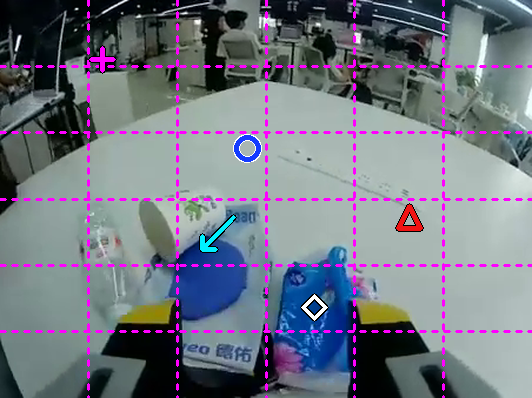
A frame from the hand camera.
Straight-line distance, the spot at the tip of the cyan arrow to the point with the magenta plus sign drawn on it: 6.212 m.
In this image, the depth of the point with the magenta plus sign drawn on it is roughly 4.078 m.
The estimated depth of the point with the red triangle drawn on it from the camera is 0.353 m.
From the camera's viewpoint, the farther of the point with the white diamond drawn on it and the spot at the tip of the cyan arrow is the spot at the tip of the cyan arrow.
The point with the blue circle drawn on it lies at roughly 0.506 m from the camera.
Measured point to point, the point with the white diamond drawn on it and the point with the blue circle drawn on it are 0.368 m apart.
